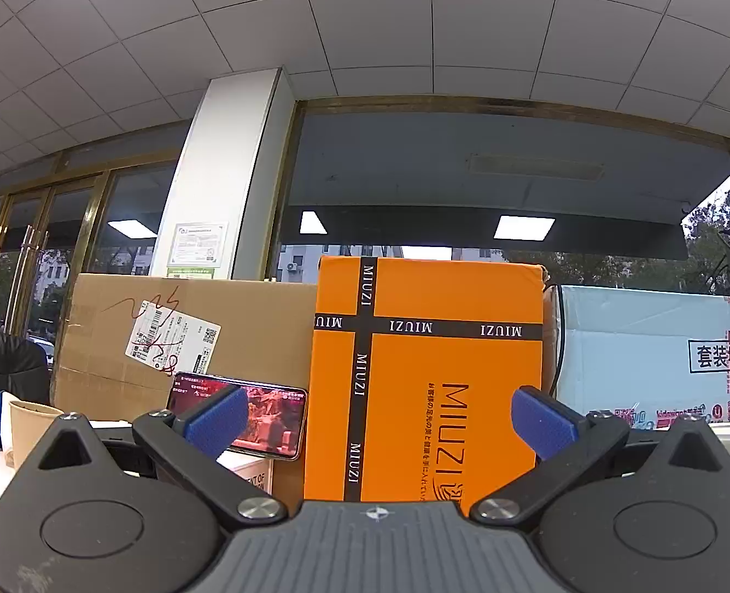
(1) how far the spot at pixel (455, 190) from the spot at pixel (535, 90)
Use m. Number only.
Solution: 1.40
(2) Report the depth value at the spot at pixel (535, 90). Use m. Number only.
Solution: 2.12
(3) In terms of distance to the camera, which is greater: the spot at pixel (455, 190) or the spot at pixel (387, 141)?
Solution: spot at pixel (455, 190)
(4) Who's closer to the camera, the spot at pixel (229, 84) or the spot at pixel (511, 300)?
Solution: spot at pixel (511, 300)
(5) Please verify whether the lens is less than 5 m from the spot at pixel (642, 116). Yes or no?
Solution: yes
